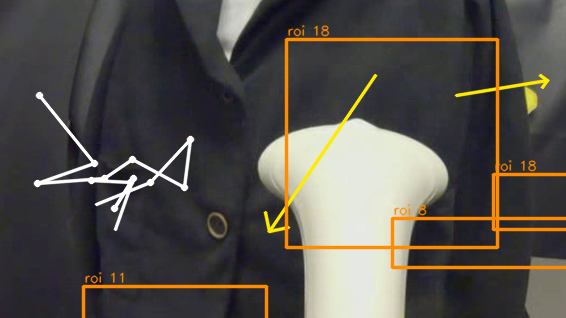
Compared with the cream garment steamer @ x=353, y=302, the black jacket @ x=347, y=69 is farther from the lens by 18.0 cm.
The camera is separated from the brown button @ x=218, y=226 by 30.2 cm.
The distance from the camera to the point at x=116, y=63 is 36.9 cm.
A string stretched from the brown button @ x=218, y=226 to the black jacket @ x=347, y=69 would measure 18.9 cm.
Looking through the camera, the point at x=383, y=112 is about 27.5 cm away.
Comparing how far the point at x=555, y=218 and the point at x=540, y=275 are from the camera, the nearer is the point at x=540, y=275.
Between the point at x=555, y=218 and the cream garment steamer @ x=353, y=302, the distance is 81.8 cm.
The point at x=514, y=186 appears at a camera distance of 26.0 cm.
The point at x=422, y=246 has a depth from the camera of 25.3 cm.
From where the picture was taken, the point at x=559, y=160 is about 62.9 cm away.
